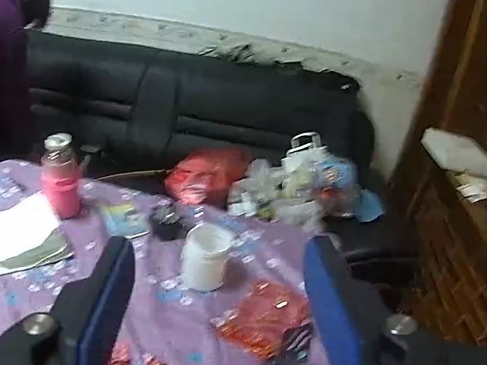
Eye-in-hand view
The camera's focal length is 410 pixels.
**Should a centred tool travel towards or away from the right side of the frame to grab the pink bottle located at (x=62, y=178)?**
Away from.

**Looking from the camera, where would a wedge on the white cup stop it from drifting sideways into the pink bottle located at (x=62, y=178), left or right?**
Left.

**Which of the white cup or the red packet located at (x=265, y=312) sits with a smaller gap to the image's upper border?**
The white cup.

